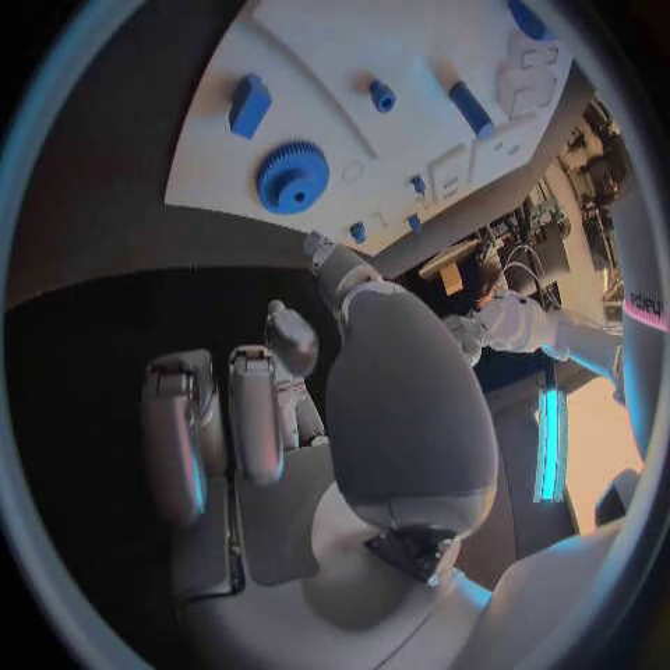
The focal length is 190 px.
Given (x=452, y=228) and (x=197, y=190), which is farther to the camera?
(x=452, y=228)

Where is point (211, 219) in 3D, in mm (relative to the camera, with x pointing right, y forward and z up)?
(-111, 143, 87)

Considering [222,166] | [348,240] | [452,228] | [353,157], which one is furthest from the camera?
[452,228]

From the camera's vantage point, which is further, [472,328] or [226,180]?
[472,328]

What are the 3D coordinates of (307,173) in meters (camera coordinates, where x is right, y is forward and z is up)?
(-0.017, 0.125, 0.101)

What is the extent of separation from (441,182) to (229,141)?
0.256m

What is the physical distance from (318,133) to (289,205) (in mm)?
53

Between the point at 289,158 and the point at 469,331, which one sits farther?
the point at 469,331

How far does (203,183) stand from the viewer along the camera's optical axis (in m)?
0.103

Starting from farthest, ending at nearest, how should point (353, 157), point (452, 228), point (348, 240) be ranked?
point (452, 228), point (348, 240), point (353, 157)

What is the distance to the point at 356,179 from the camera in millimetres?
170

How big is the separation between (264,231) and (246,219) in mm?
30

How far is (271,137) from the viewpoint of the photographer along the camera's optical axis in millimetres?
99

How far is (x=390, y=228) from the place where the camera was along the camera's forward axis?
306mm

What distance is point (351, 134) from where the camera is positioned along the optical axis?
0.118 m

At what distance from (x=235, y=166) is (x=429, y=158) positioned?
0.205 m

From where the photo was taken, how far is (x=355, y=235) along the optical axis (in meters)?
0.258

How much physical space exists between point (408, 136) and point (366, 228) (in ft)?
0.515

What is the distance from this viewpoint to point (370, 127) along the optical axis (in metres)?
0.106

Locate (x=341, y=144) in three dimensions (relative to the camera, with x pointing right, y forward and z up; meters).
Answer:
(0.009, 0.124, 0.126)

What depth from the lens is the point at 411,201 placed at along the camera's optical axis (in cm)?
24.5

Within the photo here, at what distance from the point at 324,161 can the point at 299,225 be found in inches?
3.56

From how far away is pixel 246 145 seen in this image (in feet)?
0.314
